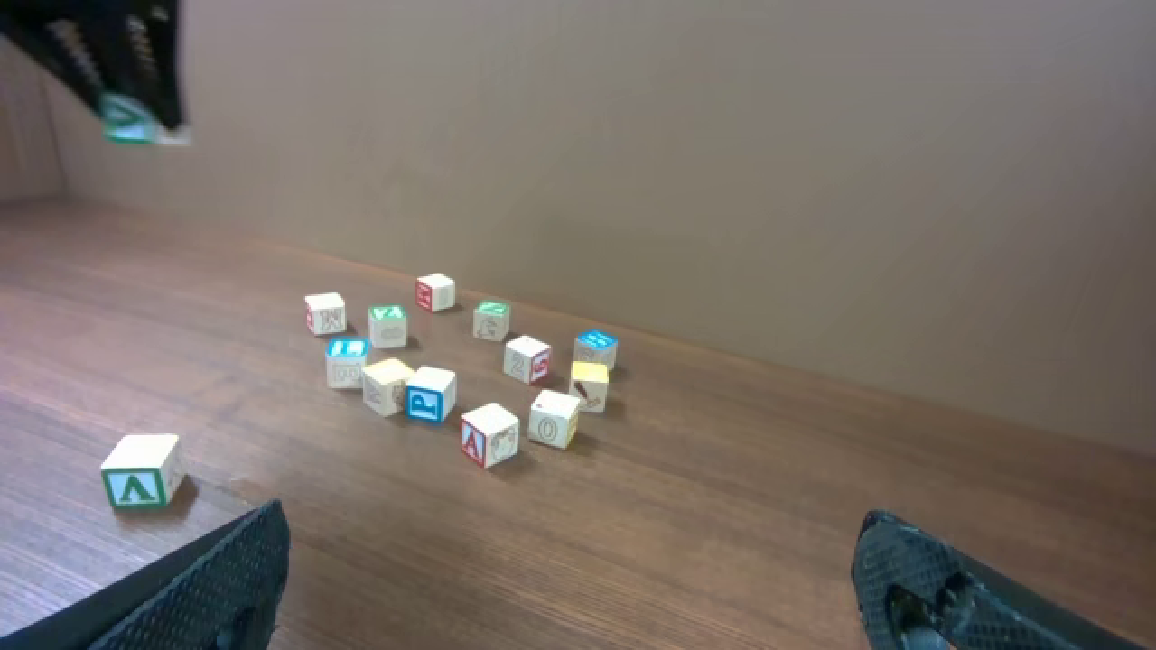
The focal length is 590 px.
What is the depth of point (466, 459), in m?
0.408
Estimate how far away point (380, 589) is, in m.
0.305
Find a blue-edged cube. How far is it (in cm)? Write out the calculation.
Pixel: (430, 389)
Edge pixels: (426, 421), (435, 368)
Span in pixels = √((435 − 426)² + (421 − 368)²) = 54 px
Actual span ≈ 4.1 cm
Distance = focal length × actual span ÷ span in pixels = 590 × 4.1 ÷ 54 = 44.8 cm
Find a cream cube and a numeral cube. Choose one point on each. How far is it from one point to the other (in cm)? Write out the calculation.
Cream cube: pixel (551, 430), depth ≈ 42.8 cm
Numeral cube: pixel (141, 468), depth ≈ 32.4 cm
Offset across the image ≈ 22.6 cm
Depth offset = 42.8 − 32.4 = 10.4 cm
Distance = √(offset across the image² + depth offset²) = √(22.6² + 10.4²) = 24.9 cm
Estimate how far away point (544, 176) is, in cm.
62.5
